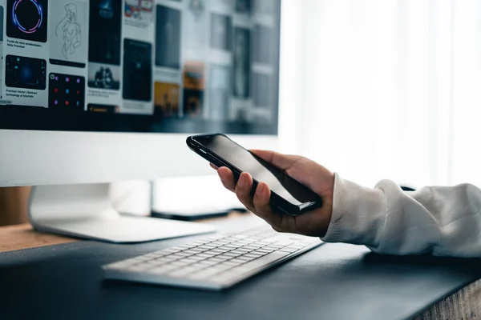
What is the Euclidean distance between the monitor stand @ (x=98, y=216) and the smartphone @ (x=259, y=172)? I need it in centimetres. 26.6 centimetres
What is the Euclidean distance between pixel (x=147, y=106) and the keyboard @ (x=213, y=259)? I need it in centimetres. 29.5 centimetres
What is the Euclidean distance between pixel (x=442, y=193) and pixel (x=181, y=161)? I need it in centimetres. 34.2 centimetres
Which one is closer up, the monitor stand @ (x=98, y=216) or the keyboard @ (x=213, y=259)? the keyboard
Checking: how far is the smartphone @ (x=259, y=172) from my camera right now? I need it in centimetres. 89.6 centimetres
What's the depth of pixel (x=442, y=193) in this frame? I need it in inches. 35.3 inches
